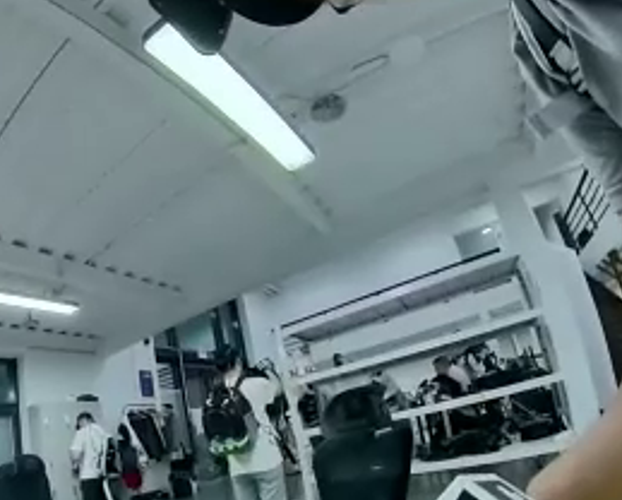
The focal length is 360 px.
The camera is separated from point (121, 270) by 3.34 metres.
The distance between the lens and point (61, 268) is 2.80 metres.
The distance from the camera to point (80, 147) is 1.97 metres.
Looking through the camera, point (27, 253) is about 2.51 metres away.
